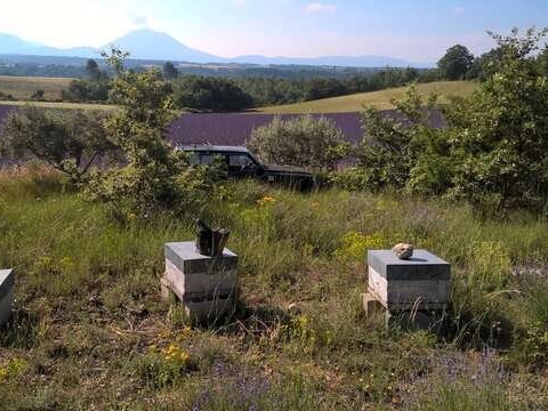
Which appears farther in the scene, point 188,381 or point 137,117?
point 137,117

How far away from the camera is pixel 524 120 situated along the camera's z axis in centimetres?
925

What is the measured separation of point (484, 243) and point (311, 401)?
367 centimetres

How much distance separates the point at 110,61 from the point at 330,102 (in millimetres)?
53461

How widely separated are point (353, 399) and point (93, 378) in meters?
1.76

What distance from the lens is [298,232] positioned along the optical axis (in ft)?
22.8

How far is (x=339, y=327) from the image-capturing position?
439 cm

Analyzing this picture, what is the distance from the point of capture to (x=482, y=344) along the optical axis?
14.3 ft

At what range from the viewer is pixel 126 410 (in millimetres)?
3219

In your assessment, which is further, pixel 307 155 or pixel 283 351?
pixel 307 155

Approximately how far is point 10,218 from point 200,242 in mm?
3923

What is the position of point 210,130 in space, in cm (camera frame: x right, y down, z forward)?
(-331, -391, 2796)

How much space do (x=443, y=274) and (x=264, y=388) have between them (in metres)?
2.02

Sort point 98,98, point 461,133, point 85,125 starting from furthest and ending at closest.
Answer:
point 98,98 > point 85,125 > point 461,133

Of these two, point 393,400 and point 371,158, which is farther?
point 371,158

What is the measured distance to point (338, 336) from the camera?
14.1 ft

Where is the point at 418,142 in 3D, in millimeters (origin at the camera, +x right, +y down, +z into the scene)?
(3032, -1334, 11506)

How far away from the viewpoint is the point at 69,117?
21.1 meters

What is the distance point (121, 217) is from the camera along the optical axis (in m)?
7.25

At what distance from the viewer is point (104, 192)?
767 centimetres

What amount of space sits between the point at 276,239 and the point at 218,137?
1957 centimetres

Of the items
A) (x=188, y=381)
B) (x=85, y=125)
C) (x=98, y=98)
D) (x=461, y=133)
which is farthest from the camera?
(x=98, y=98)

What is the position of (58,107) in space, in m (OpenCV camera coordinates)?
(-9.66, -4.39, 23.69)
